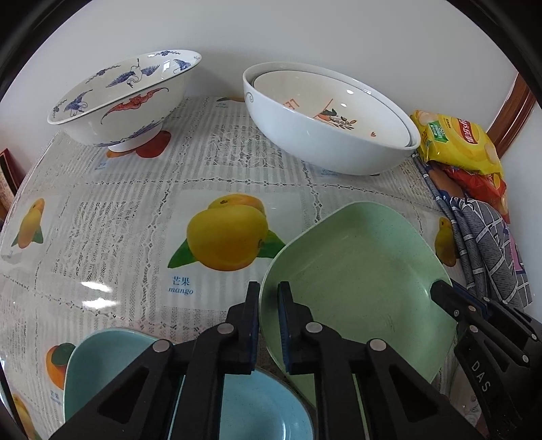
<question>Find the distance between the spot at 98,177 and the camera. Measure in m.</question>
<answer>0.157 m</answer>
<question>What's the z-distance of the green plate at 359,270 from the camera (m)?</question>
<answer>0.145 m</answer>
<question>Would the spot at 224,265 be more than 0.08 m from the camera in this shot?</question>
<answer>yes</answer>
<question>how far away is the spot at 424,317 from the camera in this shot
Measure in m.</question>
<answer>0.131 m</answer>
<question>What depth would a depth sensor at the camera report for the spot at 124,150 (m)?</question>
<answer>0.176 m</answer>
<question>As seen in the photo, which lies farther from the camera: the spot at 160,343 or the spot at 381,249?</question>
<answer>the spot at 381,249</answer>
